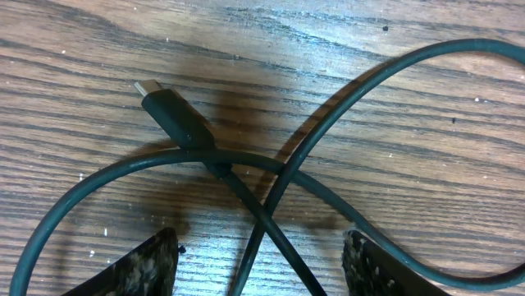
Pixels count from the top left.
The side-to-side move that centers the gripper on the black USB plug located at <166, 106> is 3.1 cm left.
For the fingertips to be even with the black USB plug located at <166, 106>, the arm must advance 1.5 cm.
